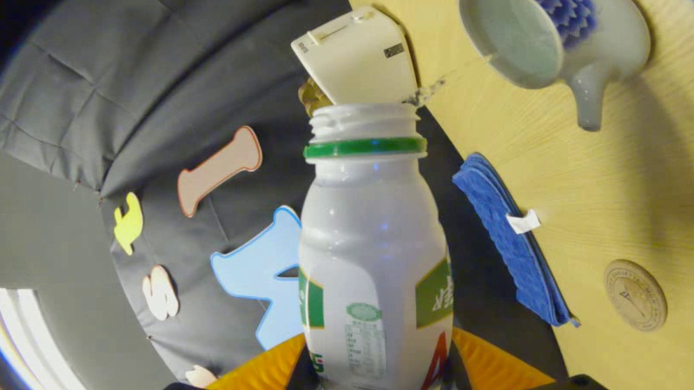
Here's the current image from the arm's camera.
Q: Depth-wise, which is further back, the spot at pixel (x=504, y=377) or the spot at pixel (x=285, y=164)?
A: The spot at pixel (x=285, y=164)
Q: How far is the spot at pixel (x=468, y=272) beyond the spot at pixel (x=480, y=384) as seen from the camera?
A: Roughly 17.1 inches
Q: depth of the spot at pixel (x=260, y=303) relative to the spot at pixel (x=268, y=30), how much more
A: Roughly 6.5 inches
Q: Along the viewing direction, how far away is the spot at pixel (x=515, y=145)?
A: Roughly 11.2 inches
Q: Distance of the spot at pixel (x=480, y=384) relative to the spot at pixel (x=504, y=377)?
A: Roughly 0.4 inches
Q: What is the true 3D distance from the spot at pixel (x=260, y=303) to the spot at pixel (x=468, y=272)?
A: Roughly 19.6 inches
